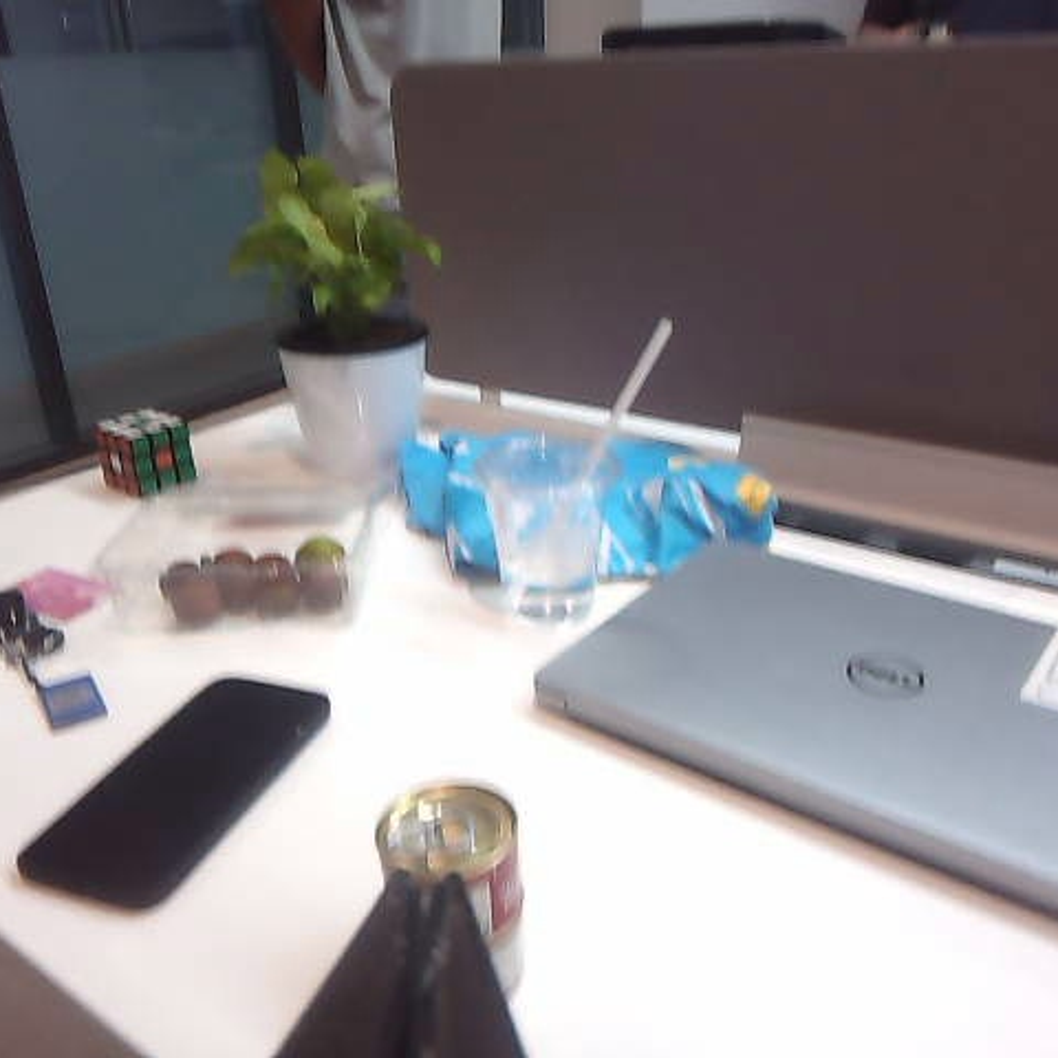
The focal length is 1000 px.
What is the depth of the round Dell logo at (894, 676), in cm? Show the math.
Actual size ≈ 4.0 cm
Edge pixels: (847, 676), (922, 676)
Size in pixels = 922 - 847 = 75 px
Distance from the camera = focal length · actual size / size in pixels = 1000 · 4.0 / 75 = 53.3 cm
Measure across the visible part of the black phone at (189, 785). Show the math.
Actual size ≈ 16.2 cm
Edge pixels: (73, 892), (296, 688)
Size in pixels = √((296 - 73)² + (892 - 688)²) = 302 px
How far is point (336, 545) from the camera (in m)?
0.714
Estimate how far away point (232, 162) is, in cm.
319.7
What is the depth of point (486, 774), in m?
0.520
